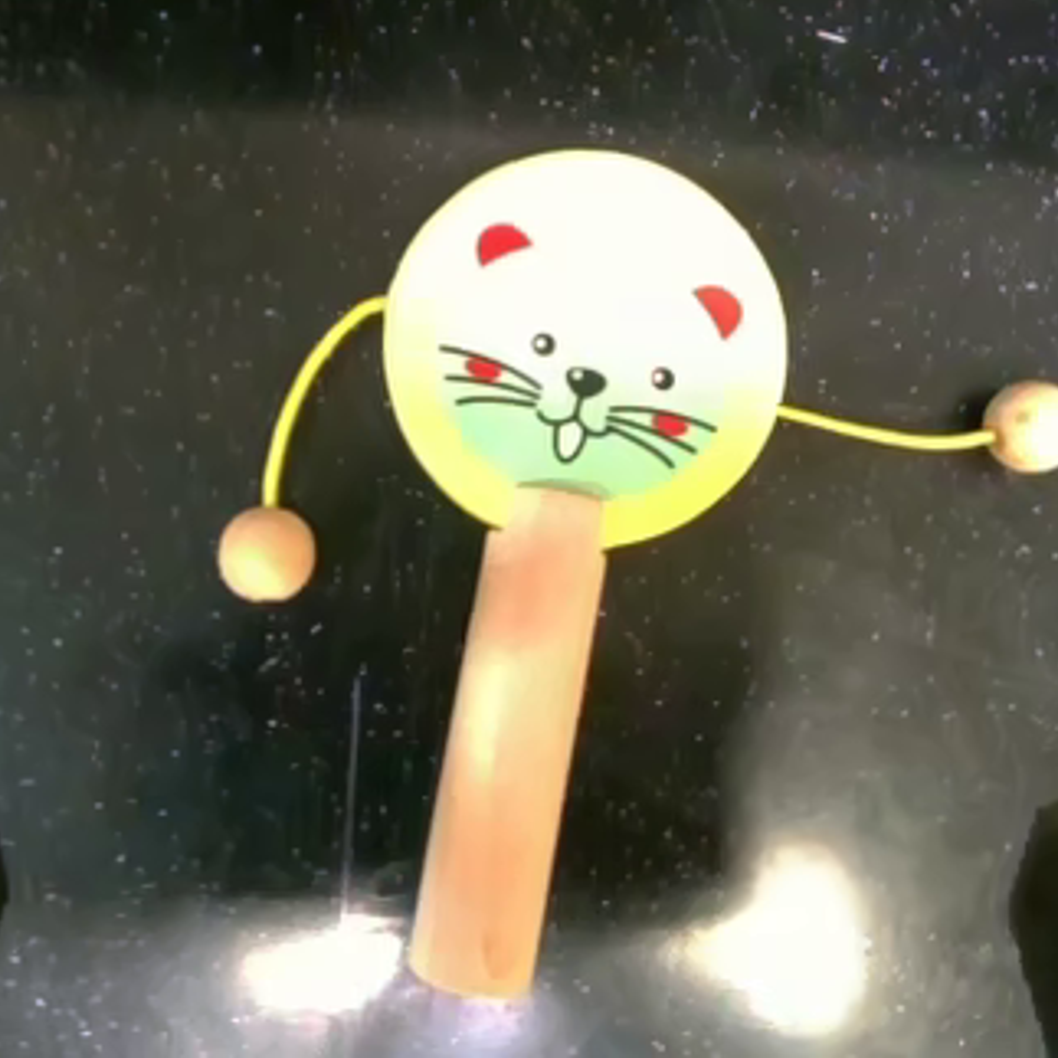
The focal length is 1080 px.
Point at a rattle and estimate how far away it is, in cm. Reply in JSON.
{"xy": [584, 306], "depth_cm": 12.9}
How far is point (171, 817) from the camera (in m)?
0.137
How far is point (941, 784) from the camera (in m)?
0.144
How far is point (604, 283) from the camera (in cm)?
13.0
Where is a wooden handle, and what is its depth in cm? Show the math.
Position in the image: (538, 581)
Opposite edges: (466, 995), (554, 491)
Size in pixels = sqrt((554 - 466)^2 + (995 - 491)^2) = 512 px
Real size ≈ 5.8 cm
Distance from the camera = focal length * real size / size in pixels = 1080 * 5.8 / 512 = 12.2 cm
